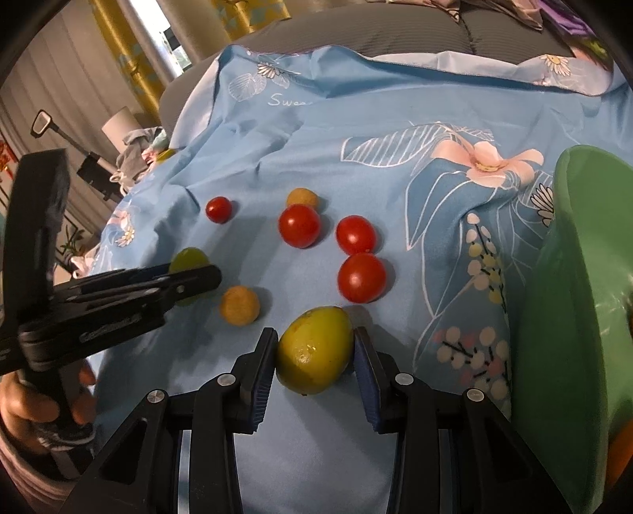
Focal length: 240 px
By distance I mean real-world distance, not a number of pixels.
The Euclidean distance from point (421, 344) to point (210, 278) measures 140 mm.
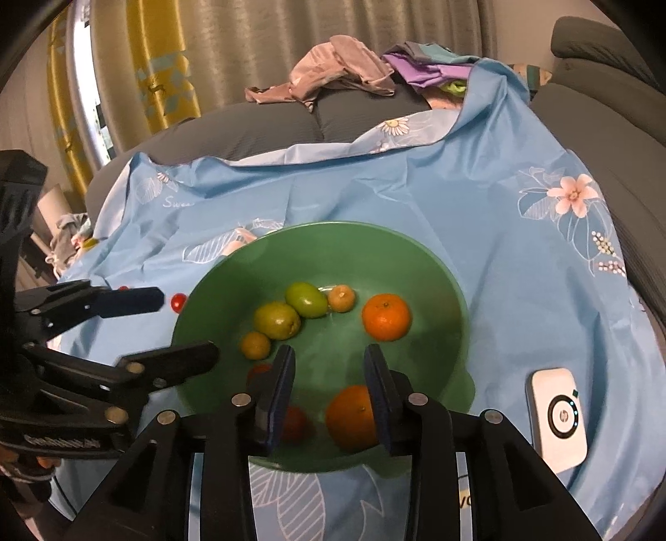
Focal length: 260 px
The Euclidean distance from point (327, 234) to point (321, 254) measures 21 mm.
